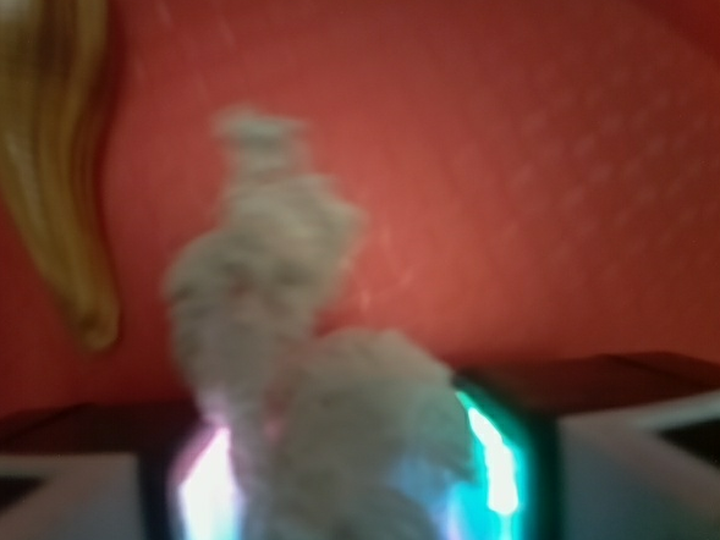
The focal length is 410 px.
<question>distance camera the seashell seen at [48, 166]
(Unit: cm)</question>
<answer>5.2 centimeters</answer>
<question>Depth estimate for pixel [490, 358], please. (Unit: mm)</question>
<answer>70 millimeters</answer>
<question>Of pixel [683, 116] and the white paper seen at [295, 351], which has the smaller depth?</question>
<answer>The white paper seen at [295, 351]</answer>
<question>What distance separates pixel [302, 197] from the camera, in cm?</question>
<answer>6.5 centimeters</answer>
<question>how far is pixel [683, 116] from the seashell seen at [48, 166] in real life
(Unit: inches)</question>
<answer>4.6 inches</answer>
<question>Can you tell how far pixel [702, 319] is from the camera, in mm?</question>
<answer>79 millimeters</answer>
